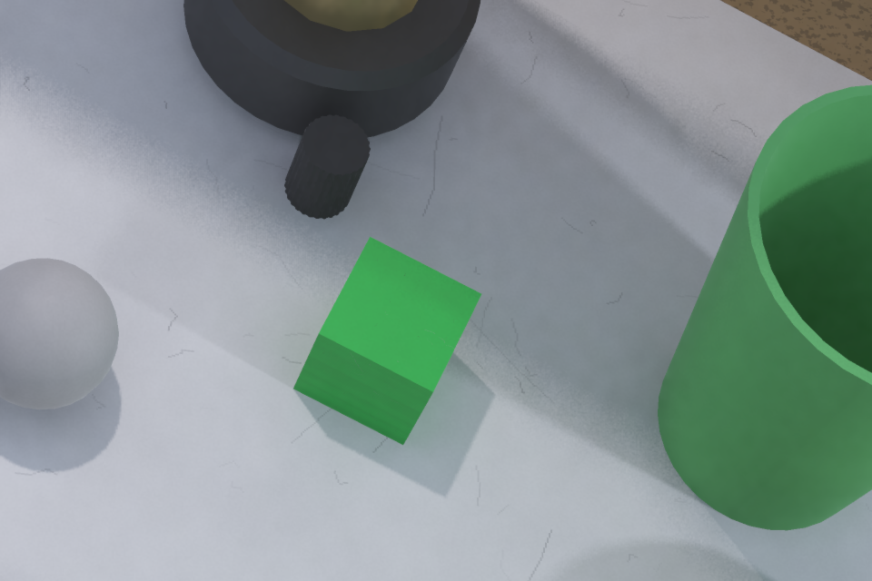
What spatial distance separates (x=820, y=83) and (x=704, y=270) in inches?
3.25

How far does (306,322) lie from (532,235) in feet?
0.249

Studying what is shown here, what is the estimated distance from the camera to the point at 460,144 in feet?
2.611

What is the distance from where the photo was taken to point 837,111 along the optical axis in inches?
27.50

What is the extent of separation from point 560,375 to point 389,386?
0.215 ft

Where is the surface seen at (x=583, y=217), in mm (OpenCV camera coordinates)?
(43, -21, 795)

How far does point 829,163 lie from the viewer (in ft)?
2.364

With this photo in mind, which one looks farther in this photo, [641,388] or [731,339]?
[641,388]

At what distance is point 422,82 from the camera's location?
0.769 m

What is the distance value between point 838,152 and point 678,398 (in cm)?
8.2

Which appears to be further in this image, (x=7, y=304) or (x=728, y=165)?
(x=728, y=165)

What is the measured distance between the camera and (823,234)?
74.9 centimetres

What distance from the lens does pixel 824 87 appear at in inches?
33.03

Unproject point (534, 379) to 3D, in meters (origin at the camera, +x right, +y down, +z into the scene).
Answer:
(0.028, 0.025, 0.765)

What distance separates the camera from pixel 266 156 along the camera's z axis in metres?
0.778

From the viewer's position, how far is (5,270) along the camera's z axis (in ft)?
2.311

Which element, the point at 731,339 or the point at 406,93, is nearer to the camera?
the point at 731,339
